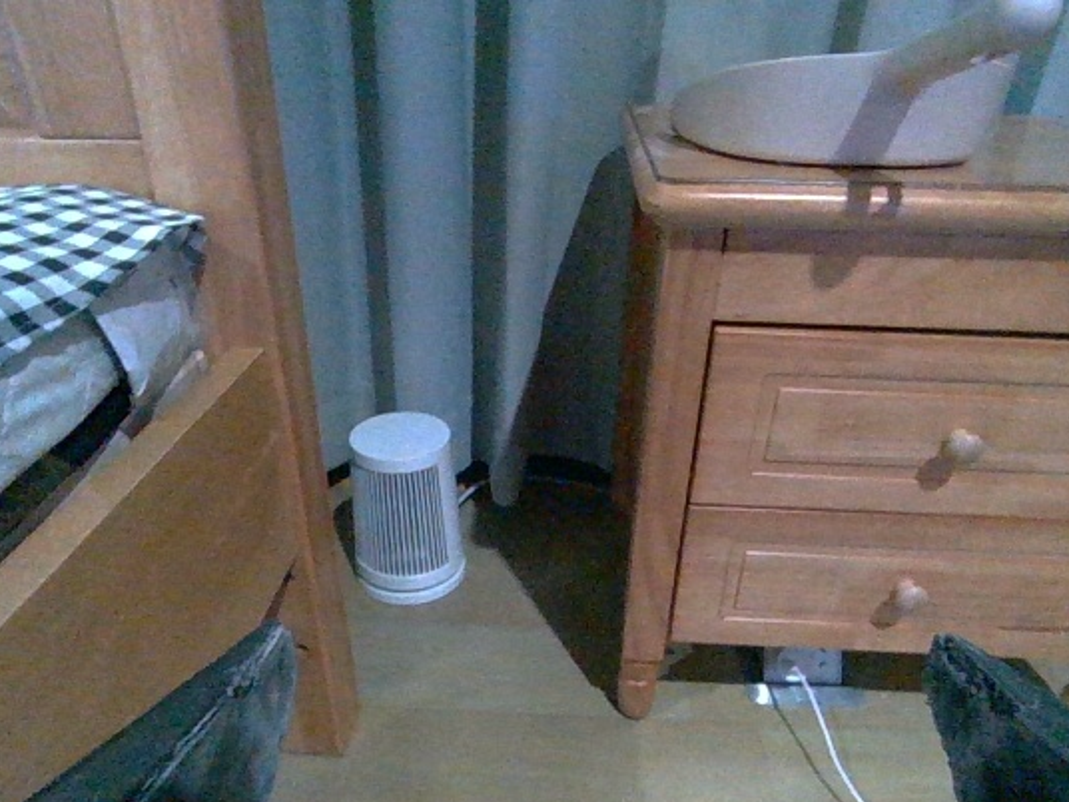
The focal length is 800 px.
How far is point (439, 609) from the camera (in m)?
0.955
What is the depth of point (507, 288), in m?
0.891
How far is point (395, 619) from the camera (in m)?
0.936
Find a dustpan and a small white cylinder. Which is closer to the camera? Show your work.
Dustpan: at (918, 104), depth ≈ 51.8 cm
Small white cylinder: at (411, 563), depth ≈ 91.1 cm
Depths: 51.8 < 91.1
Closer to the camera: dustpan
